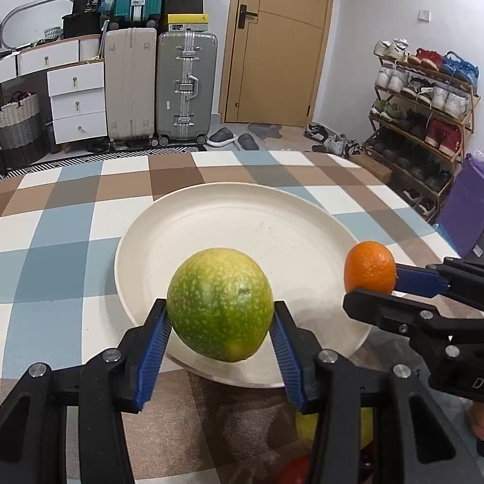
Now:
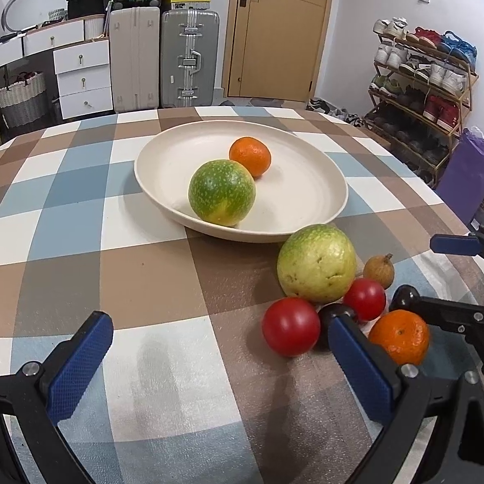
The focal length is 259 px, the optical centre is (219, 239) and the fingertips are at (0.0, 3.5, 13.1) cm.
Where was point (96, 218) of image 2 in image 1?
[74, 330]
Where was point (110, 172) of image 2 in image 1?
[90, 255]
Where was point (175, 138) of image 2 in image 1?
[167, 210]
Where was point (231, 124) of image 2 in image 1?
[233, 188]
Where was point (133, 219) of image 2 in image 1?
[116, 334]
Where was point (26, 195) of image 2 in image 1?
out of view
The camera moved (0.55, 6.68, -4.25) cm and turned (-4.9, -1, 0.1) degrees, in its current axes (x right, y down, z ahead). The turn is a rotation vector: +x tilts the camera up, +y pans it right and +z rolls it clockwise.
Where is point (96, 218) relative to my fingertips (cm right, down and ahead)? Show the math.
Same point in image 1: (74, 330)
Lens distortion: too large to triangulate
Depth by eye ~ 19.8 cm
Right of the camera ~ -10.3 cm
Down from the camera ~ -1.7 cm
From the fingertips = (right, down, depth) - fingertips = (-10.3, -1.7, 19.8) - (0.0, 3.5, 13.1) = (-10.3, -5.2, 6.7) cm
Between the fingers? no
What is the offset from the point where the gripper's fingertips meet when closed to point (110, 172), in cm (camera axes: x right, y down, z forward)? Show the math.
Same point in image 1: (90, 255)
Lens distortion: too large to triangulate
Depth by eye ~ 24.8 cm
Right of the camera ~ -11.4 cm
Down from the camera ~ -7.0 cm
From the fingertips = (right, down, depth) - fingertips = (-11.4, -7.0, 24.8) - (0.0, 3.5, 13.1) = (-11.4, -10.5, 11.7) cm
Between the fingers? no
